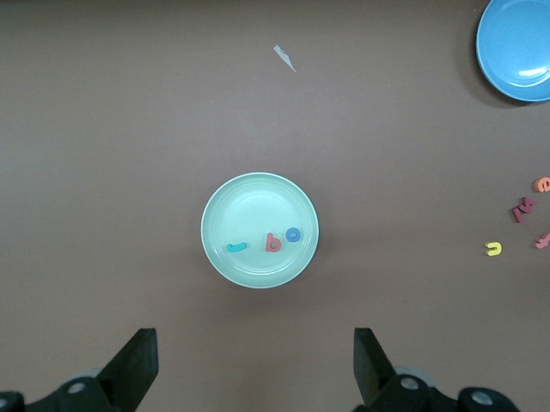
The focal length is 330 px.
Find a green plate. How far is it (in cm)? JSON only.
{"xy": [259, 225], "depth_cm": 58.1}
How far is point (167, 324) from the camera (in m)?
0.60
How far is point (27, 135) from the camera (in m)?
0.56
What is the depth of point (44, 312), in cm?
59.5
